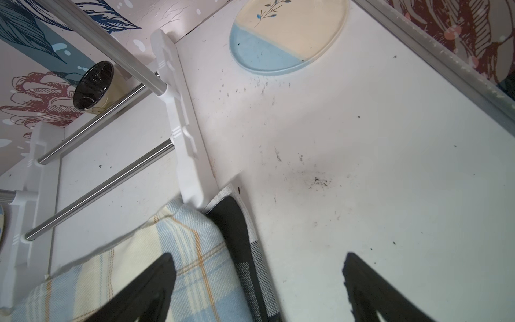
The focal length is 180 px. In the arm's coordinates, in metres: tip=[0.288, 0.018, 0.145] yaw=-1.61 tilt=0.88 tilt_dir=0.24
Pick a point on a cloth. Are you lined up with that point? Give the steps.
Cloth: at (208, 296)
Spot straight below the gripper: (295, 246)
Gap right in the picture: about -0.097 m
Gap up in the picture: about -0.049 m
Picture right, in the arm's axes = (cos(yaw), sin(yaw)) = (cos(-1.61), sin(-1.61)) = (-0.039, -0.999)
Picture up, in the arm's axes = (-sin(yaw), cos(yaw)) = (0.999, -0.039)
Move = gap right * picture right + gap up * picture up = -0.097 * (-0.039, -0.999) + (-0.049) * (0.999, -0.039) = (-0.045, 0.099) m
Target = tip + move = (0.288, 0.018) + (-0.045, 0.099) = (0.243, 0.117) m
Length of the move = sqrt((-0.045)^2 + 0.099^2) = 0.109 m
Lined up (within 0.02 m)? 0.109 >= 0.02, so no
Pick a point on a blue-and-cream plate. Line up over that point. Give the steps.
Blue-and-cream plate: at (283, 32)
Spot straight below the gripper: (295, 246)
Gap right in the picture: about 0.003 m
Gap up in the picture: about 0.318 m
Picture right, in the arm's axes = (cos(yaw), sin(yaw)) = (cos(-1.61), sin(-1.61)) = (-0.039, -0.999)
Picture up, in the arm's axes = (-sin(yaw), cos(yaw)) = (0.999, -0.039)
Move = gap right * picture right + gap up * picture up = 0.003 * (-0.039, -0.999) + 0.318 * (0.999, -0.039) = (0.318, -0.015) m
Target = tip + move = (0.288, 0.018) + (0.318, -0.015) = (0.606, 0.003) m
Length of the move = sqrt(0.318^2 + (-0.015)^2) = 0.318 m
Lined up to begin with (within 0.02 m)? 0.318 >= 0.02, so no
